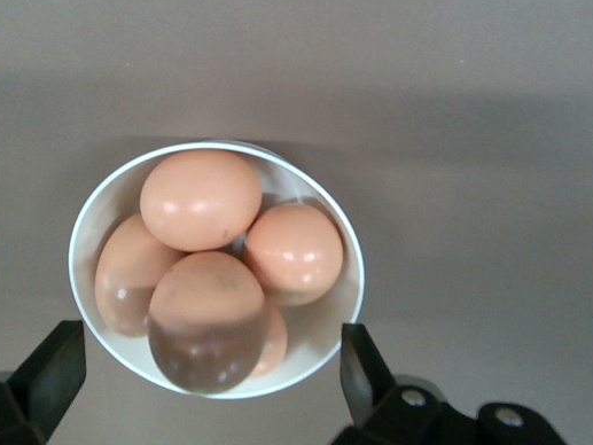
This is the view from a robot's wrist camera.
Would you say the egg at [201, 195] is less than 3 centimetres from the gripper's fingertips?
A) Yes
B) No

B) No

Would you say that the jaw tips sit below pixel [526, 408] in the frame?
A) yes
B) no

B) no

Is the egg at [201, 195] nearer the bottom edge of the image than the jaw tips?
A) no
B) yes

A) no

